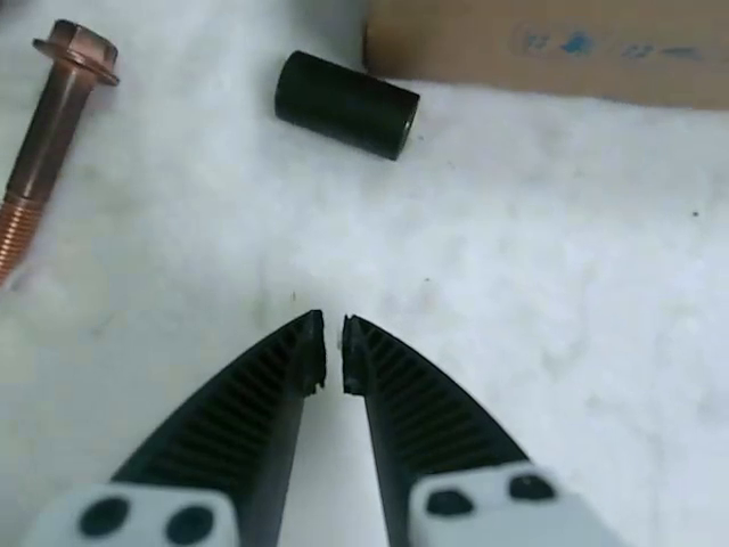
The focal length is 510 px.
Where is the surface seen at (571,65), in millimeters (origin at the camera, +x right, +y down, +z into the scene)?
(47, -50, 123)

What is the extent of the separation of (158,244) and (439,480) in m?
0.095

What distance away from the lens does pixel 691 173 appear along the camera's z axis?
0.129 metres

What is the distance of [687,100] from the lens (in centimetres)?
13.2

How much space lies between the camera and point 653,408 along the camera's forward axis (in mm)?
124

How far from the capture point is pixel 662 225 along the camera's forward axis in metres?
0.128

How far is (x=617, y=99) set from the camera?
0.135 meters

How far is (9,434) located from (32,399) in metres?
0.011

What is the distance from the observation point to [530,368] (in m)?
0.127

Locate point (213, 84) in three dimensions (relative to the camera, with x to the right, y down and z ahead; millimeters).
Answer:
(-44, -51, 138)

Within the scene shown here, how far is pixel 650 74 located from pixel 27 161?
155mm

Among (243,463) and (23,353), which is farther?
(23,353)

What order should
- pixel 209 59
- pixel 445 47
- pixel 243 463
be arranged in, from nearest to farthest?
pixel 243 463, pixel 445 47, pixel 209 59

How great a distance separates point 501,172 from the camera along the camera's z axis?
0.133 meters

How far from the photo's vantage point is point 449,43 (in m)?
0.117

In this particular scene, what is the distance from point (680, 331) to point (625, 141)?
49mm

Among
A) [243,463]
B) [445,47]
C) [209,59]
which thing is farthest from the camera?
[209,59]

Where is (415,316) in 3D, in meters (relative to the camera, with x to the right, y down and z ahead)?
(0.010, 0.011, 0.129)

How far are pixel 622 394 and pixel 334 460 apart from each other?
0.235 feet

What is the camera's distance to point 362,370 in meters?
0.115

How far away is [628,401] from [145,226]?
5.08 inches

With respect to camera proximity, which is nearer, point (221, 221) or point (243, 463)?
point (243, 463)

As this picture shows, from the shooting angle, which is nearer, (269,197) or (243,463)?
(243,463)
